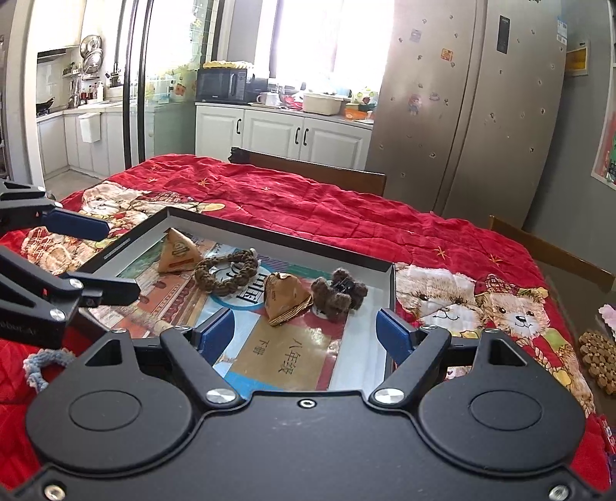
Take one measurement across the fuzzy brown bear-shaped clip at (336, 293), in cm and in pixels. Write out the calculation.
True size ≈ 5.1 cm
Opposite edges: (316, 309), (355, 280)
Size in the image = √((355 − 316)² + (309 − 280)²) = 49 px
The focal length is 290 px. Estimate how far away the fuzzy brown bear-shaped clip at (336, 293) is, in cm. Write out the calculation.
Depth = focal length × true size ÷ size in the image = 290 × 5.1 ÷ 49 = 30.2 cm
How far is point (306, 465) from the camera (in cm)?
3.8
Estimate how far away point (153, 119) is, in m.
1.78
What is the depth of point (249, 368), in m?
0.23
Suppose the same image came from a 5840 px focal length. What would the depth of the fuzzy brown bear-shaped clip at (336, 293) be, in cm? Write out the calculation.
Depth = focal length × true size ÷ size in the image = 5840 × 5.1 ÷ 49 = 607.8 cm
